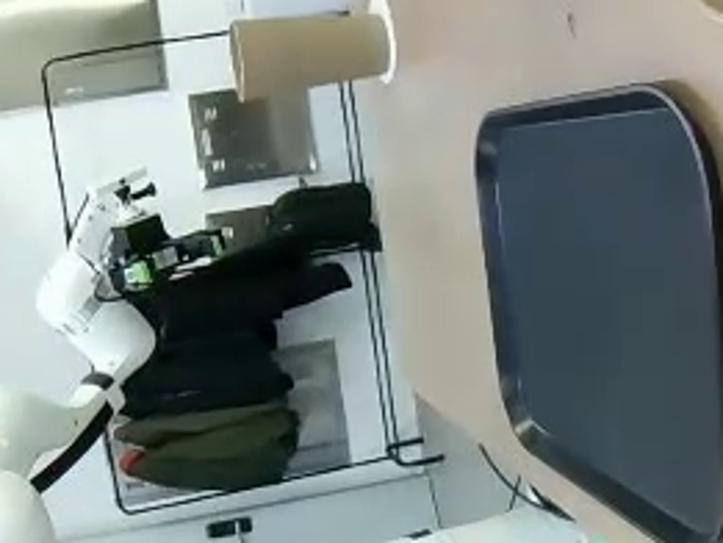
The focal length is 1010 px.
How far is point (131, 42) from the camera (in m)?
3.953
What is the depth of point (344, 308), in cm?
435.8
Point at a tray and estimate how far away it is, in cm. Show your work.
Pixel: (608, 311)
Endpoints: (588, 95), (636, 524)
Apparent size = √((636 − 588)² + (524 − 95)²) = 432 px
True size ≈ 26.5 cm
Distance = focal length × true size / apparent size = 1010 × 26.5 / 432 = 62.0 cm
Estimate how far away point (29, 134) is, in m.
3.953
